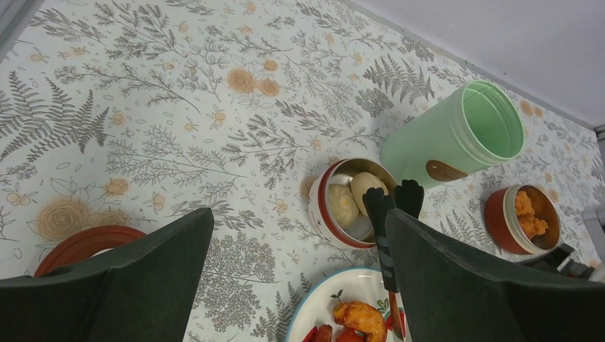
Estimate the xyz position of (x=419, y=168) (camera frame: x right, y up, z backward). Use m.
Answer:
(0.158, 0.008, -0.418)

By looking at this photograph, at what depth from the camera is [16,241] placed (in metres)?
0.29

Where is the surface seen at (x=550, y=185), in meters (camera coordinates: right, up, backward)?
(0.509, -0.023, -0.626)

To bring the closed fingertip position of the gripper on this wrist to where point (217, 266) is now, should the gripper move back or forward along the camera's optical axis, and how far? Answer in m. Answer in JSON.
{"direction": "forward", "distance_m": 0.194}

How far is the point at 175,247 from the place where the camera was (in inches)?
4.17

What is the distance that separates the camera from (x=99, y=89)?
0.35 meters

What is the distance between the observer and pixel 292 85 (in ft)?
1.50

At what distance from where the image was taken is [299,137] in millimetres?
435

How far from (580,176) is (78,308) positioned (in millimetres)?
908

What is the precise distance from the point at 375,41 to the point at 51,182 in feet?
1.73

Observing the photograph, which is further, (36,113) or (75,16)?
(75,16)

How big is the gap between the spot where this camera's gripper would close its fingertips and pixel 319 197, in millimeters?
216

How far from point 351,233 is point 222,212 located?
0.16 m

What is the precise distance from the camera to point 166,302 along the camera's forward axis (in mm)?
99

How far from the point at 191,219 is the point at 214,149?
10.79 inches

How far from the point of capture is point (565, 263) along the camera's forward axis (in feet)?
0.97

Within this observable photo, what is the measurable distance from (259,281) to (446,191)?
344 millimetres

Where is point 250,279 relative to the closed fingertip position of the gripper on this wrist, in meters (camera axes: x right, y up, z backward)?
(-0.059, -0.103, -0.204)

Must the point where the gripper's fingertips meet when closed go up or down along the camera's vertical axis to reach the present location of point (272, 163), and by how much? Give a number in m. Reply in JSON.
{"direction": "up", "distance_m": 0.033}

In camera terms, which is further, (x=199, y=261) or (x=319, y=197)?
(x=319, y=197)

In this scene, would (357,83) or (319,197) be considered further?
(357,83)

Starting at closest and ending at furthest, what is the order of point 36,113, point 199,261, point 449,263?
point 449,263 < point 199,261 < point 36,113

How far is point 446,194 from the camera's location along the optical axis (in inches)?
20.02

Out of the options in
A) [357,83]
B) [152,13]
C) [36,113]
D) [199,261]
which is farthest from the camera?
[357,83]

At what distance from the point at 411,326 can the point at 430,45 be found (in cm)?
63.6

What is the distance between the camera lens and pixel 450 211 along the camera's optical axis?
1.642 ft

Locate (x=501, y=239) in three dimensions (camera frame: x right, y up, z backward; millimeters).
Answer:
(324, -106, -497)
